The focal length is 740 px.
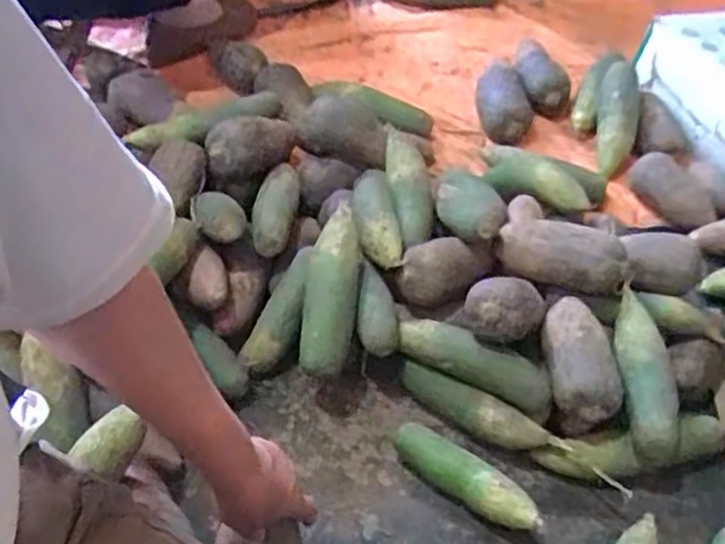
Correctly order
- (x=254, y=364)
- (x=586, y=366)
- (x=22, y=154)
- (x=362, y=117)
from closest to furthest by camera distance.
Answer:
(x=22, y=154)
(x=586, y=366)
(x=254, y=364)
(x=362, y=117)

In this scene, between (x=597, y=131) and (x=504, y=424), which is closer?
(x=504, y=424)

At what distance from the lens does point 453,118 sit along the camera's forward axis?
45.93 inches

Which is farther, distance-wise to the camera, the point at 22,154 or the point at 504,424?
the point at 504,424

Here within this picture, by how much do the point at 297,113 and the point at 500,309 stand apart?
17.03 inches

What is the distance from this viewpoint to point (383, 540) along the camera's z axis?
0.77 m

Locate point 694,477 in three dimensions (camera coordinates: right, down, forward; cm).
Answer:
(36.5, 22.6, 82.7)

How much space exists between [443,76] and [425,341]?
0.56 metres

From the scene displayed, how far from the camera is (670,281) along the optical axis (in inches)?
33.98

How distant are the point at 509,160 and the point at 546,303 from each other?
28.4 centimetres

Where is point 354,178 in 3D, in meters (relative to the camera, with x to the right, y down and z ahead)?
(-0.012, -0.131, 1.049)

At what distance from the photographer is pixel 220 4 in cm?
122.7

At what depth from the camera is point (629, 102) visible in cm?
113.5

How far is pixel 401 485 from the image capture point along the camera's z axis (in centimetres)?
80.5

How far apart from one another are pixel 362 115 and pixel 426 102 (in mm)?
216

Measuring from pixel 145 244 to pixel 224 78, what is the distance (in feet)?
2.83

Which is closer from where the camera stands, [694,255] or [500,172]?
[694,255]

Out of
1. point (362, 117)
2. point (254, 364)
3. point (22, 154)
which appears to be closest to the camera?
point (22, 154)

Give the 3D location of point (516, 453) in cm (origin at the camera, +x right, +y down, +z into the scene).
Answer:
(17.1, 20.3, 82.8)

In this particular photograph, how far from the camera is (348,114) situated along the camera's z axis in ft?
3.37

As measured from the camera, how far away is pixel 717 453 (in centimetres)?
82.9

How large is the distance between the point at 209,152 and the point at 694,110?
0.72 m

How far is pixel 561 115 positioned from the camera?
1.17m
